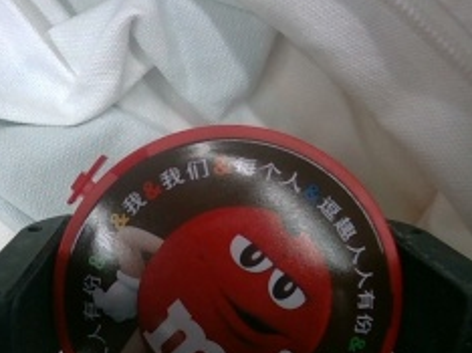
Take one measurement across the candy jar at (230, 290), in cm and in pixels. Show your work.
Real size ~ 5.4 cm
Edges: (55, 290), (398, 290)
Size in pixels = 398 - 55 = 343 px
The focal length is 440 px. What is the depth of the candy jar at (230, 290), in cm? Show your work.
Distance from the camera = focal length * real size / size in pixels = 440 * 5.4 / 343 = 6.9 cm
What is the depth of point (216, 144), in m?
0.066
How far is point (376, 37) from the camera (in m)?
0.096
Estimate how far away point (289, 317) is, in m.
0.067
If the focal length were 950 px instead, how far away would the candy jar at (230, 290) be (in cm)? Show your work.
Distance from the camera = focal length * real size / size in pixels = 950 * 5.4 / 343 = 15.0 cm
